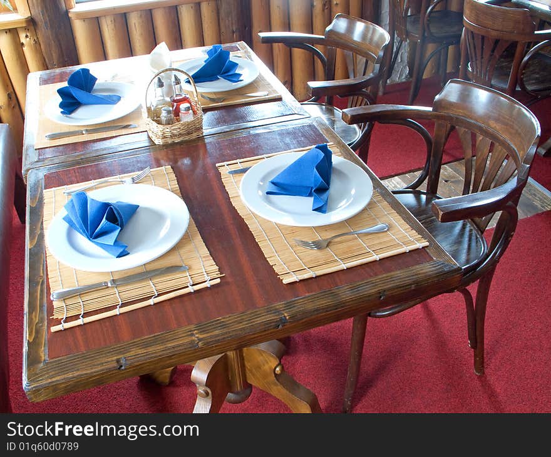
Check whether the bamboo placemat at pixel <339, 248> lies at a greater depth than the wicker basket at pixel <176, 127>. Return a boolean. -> false
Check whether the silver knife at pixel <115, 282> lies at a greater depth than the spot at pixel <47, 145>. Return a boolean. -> false
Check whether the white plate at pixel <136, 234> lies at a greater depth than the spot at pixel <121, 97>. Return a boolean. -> false
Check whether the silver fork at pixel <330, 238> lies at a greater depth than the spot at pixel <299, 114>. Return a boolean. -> false
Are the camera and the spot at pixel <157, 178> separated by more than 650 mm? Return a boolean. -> true
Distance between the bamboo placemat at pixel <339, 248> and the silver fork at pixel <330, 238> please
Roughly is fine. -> about 0.03 m
